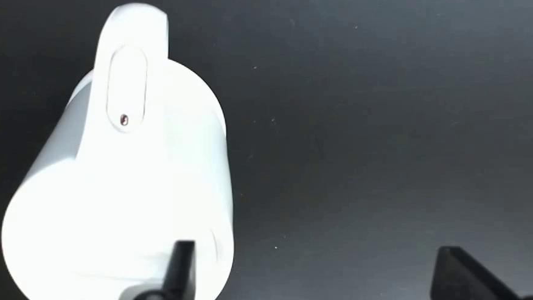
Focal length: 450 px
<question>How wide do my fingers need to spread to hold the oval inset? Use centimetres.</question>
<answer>1.7</answer>
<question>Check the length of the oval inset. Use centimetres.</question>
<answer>3.7</answer>
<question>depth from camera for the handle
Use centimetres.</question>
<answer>21.5</answer>
